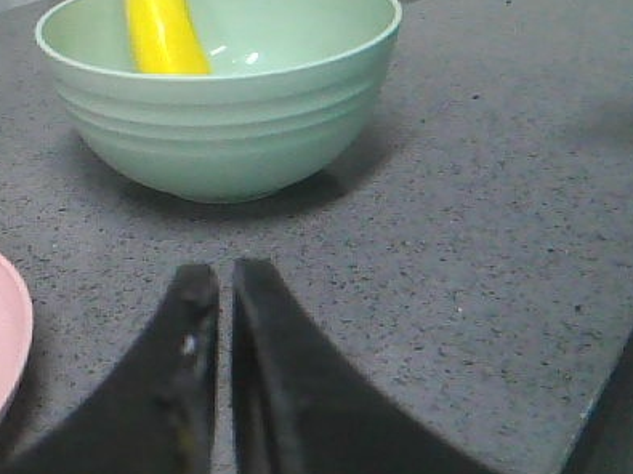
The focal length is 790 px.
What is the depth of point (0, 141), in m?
0.511
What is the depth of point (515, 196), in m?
0.437
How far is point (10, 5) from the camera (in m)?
0.829
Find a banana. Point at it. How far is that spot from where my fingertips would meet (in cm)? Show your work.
Where the fingertips would meet: pixel (217, 355), depth ≈ 11.6 cm
Banana: pixel (164, 39), depth ≈ 46.0 cm
Ahead = object depth − fingertip depth = 46.0 − 11.6 = 34.4 cm
Right of the fingertips ≈ -3.3 cm
Down from the fingertips ≈ -8.7 cm
Straight-line distance = √(ahead² + right² + down²) = √(34.4² + (-3.3)² + (-8.7)²) = 35.6 cm
